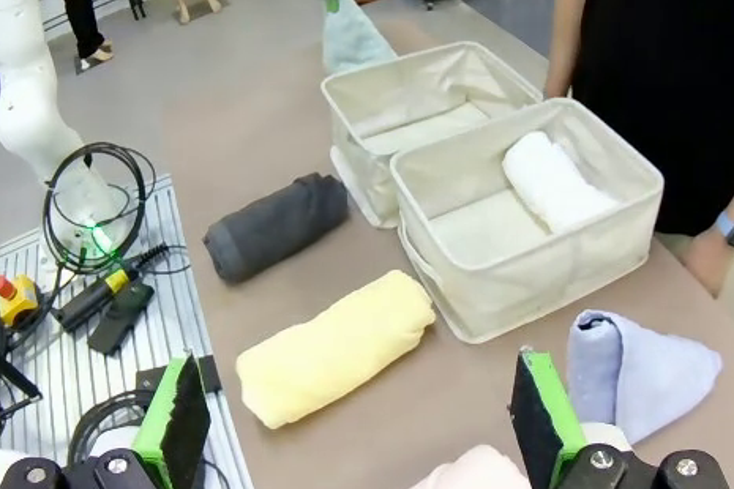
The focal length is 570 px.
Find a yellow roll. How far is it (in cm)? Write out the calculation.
Location: (318, 360)
Opposite edges: (243, 401), (430, 299)
Apparent size = sqrt((430 - 243)^2 + (401 - 299)^2) = 213 px
Physical size ≈ 23.7 cm
Depth = focal length * physical size / apparent size = 570 * 23.7 / 213 = 63.4 cm
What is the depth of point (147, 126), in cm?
274.8
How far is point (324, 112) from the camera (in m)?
1.04
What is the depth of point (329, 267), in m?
0.78
